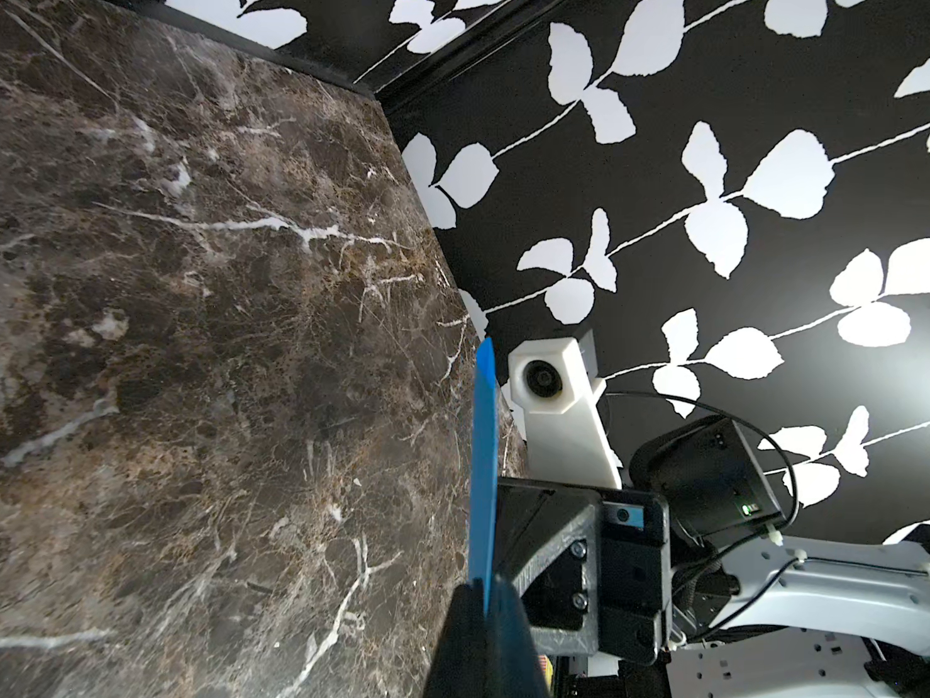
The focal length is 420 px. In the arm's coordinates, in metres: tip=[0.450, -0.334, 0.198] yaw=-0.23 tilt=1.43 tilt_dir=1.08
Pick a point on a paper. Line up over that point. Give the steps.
Paper: pixel (483, 467)
Spot straight below the gripper: (76, 691)
Gap right in the image ≈ -0.019 m (measured parallel to the ground, though from here the point appears right of the landing spot)
Gap up in the image ≈ 0.019 m
Image right, in the arm's axes = (cos(yaw), sin(yaw)) = (cos(-0.23), sin(-0.23)) = (0.974, -0.228)
Image up, in the arm's axes = (-sin(yaw), cos(yaw)) = (0.228, 0.974)
Move = gap right · image right + gap up · image up = -0.019 · (0.974, -0.228) + 0.019 · (0.228, 0.974) = (-0.014, 0.023) m
Target = tip + move = (0.450, -0.334) + (-0.014, 0.023) = (0.436, -0.311) m
Distance to move = √((-0.014)² + 0.023²) = 0.027 m
Already lined up (within 0.02 m)? 0.027 ≥ 0.02, so no
